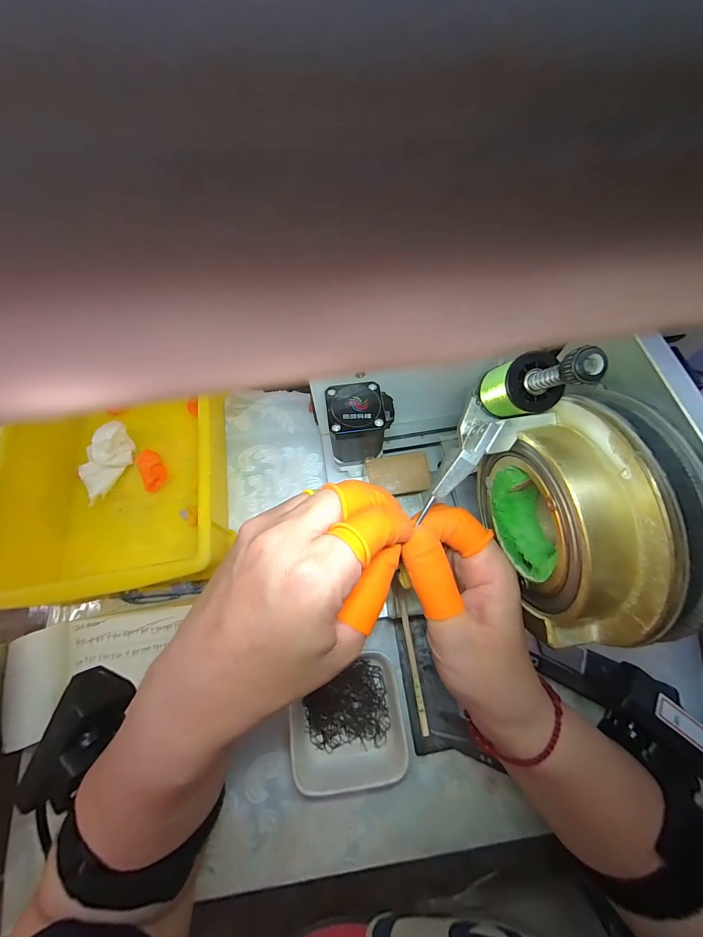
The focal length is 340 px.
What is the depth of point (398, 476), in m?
0.274
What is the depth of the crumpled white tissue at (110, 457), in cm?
33.0
